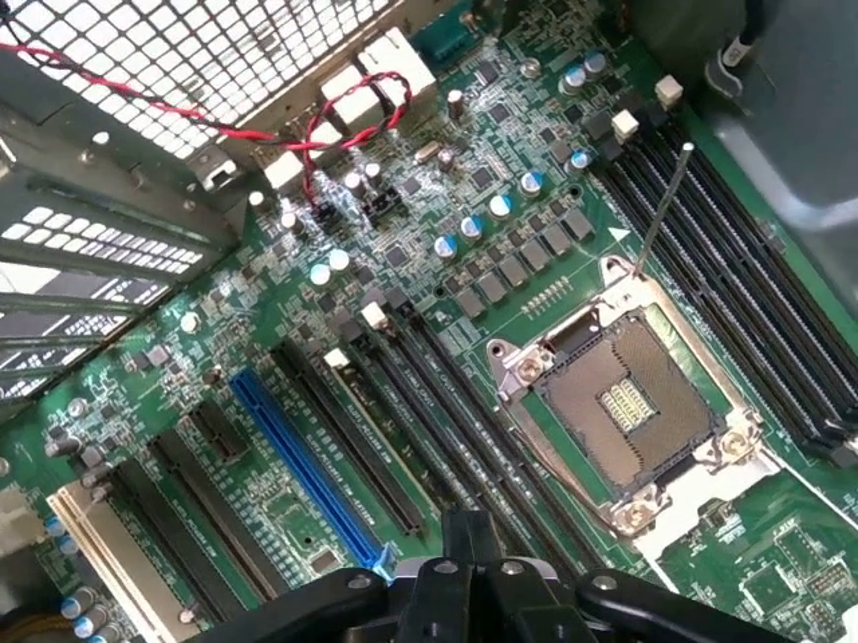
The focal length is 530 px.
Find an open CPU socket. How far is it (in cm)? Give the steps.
Location: (632, 401)
Endpoints: (547, 468), (710, 350)
Size in pixels = √((710 − 547)² + (468 − 350)²) = 201 px
True size ≈ 7.9 cm
Distance from the camera = focal length × true size / size in pixels = 530 × 7.9 / 201 = 20.8 cm
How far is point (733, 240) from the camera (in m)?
0.203
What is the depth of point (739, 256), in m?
0.204
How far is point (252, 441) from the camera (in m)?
0.215
